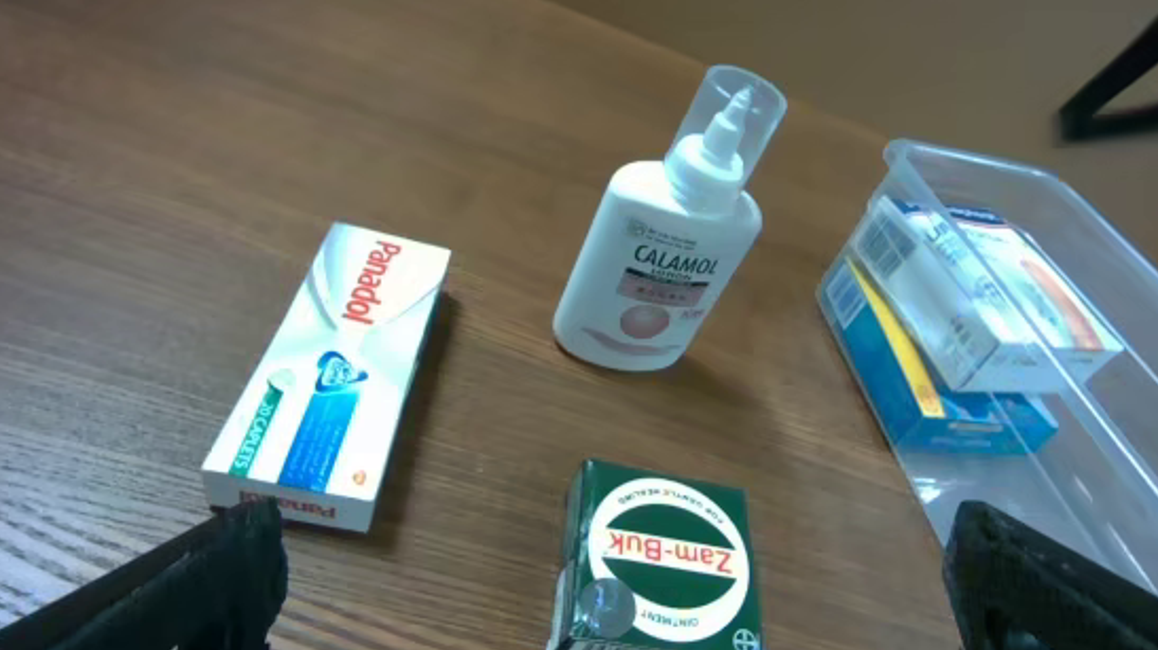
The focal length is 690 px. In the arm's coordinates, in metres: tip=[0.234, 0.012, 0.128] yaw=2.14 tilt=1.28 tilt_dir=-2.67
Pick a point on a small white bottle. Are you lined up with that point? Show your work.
Small white bottle: at (676, 225)
Where the gripper would land if it went straight down: below the image
Gap right in the image ≈ 0.040 m
Gap up in the image ≈ 0.154 m
Image right, in the arm's axes = (cos(yaw), sin(yaw)) = (cos(2.14), sin(2.14)) = (-0.539, 0.842)
Image up, in the arm's axes = (-sin(yaw), cos(yaw)) = (-0.842, -0.539)
Move = gap right * image right + gap up * image up = 0.040 * (-0.539, 0.842) + 0.154 * (-0.842, -0.539) = (-0.151, -0.049) m
New position = tip + move = (0.234, 0.012) + (-0.151, -0.049) = (0.083, -0.037) m
Length of the move = sqrt((-0.151)^2 + (-0.049)^2) = 0.159 m
Lined up (within 0.02 m)? 0.159 >= 0.02, so no
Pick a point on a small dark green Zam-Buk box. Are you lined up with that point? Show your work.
Small dark green Zam-Buk box: at (657, 596)
Where the gripper would land if it went straight down: below the image
Gap right in the image ≈ 0.053 m
Gap up in the image ≈ 0.046 m
Image right, in the arm's axes = (cos(yaw), sin(yaw)) = (cos(2.14), sin(2.14)) = (-0.539, 0.842)
Image up, in the arm's axes = (-sin(yaw), cos(yaw)) = (-0.842, -0.539)
Move = gap right * image right + gap up * image up = 0.053 * (-0.539, 0.842) + 0.046 * (-0.842, -0.539) = (-0.067, 0.020) m
New position = tip + move = (0.234, 0.012) + (-0.067, 0.020) = (0.167, 0.032) m
Length of the move = sqrt((-0.067)^2 + 0.020^2) = 0.070 m
Lined up (within 0.02 m)? 0.070 >= 0.02, so no
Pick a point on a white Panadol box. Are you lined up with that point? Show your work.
White Panadol box: at (301, 452)
Where the gripper would land if it went straight down: below the image
Gap right in the image ≈ -0.064 m
Gap up in the image ≈ 0.075 m
Image right, in the arm's axes = (cos(yaw), sin(yaw)) = (cos(2.14), sin(2.14)) = (-0.539, 0.842)
Image up, in the arm's axes = (-sin(yaw), cos(yaw)) = (-0.842, -0.539)
Move = gap right * image right + gap up * image up = -0.064 * (-0.539, 0.842) + 0.075 * (-0.842, -0.539) = (-0.029, -0.094) m
New position = tip + move = (0.234, 0.012) + (-0.029, -0.094) = (0.205, -0.082) m
Length of the move = sqrt((-0.029)^2 + (-0.094)^2) = 0.098 m
Lined up (within 0.02 m)? 0.098 >= 0.02, so no
